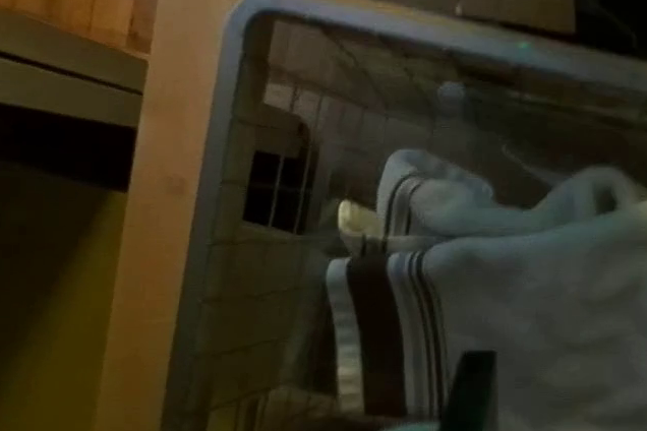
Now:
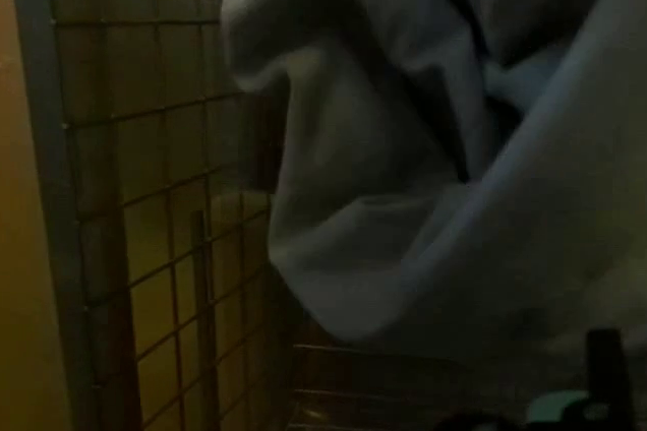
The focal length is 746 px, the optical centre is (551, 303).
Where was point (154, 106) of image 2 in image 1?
[245, 341]
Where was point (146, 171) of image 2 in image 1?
[231, 384]
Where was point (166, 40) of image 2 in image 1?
[263, 299]
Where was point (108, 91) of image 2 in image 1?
[220, 335]
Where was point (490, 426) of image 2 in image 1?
on the gripper
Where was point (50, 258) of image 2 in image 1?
out of view
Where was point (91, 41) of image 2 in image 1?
[218, 306]
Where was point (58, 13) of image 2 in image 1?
[204, 292]
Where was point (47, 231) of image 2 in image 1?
[161, 422]
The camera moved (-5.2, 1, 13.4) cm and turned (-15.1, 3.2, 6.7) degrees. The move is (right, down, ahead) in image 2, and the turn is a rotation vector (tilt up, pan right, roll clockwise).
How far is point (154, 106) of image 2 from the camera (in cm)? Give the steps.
In image 1: (245, 341)
Lens distortion: small
Without the rotation = (245, 341) rotated by (15.1, -3.2, -6.7) degrees = (185, 181)
Parallax in y = 181 - 106 = 75 px
Pixels from centre = 181 - 303 = -122 px
Depth = (focal length * move down - pixels from centre * move ahead) / parallax = (746 * 1 - (-122) * 13.4) / 75 = (746 - (-1634.8)) / 75 = 2380.8 / 75 = 31.7 cm
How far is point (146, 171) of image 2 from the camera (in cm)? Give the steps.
In image 1: (231, 384)
Lens distortion: small
Without the rotation = (231, 384) rotated by (15.1, -3.2, -6.7) degrees = (181, 227)
Parallax in y = 227 - 171 = 56 px
Pixels from centre = 227 - 303 = -76 px
Depth = (focal length * move down - pixels from centre * move ahead) / parallax = (746 * 1 - (-76) * 13.4) / 56 = (746 - (-1018.4)) / 56 = 1764.4 / 56 = 31.5 cm
